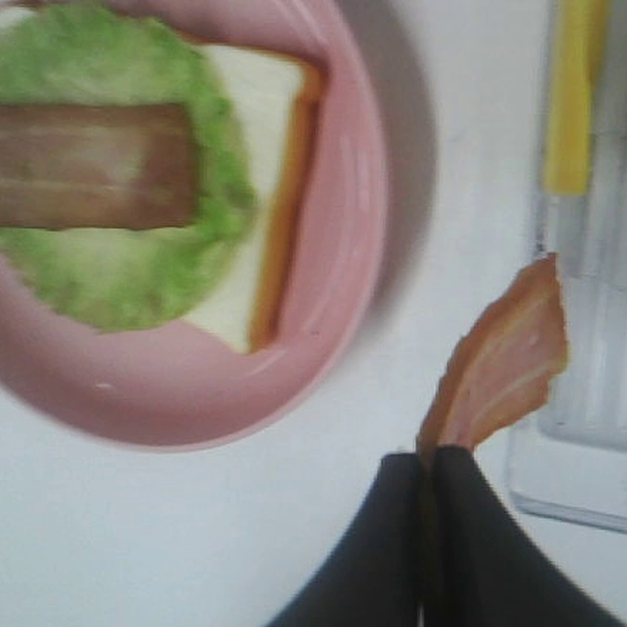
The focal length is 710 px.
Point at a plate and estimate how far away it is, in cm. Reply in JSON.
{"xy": [160, 389], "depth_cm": 28.7}
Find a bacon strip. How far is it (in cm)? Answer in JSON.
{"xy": [36, 164], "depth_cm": 25.4}
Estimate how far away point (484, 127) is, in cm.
24.6
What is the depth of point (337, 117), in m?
0.250
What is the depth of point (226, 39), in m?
0.254
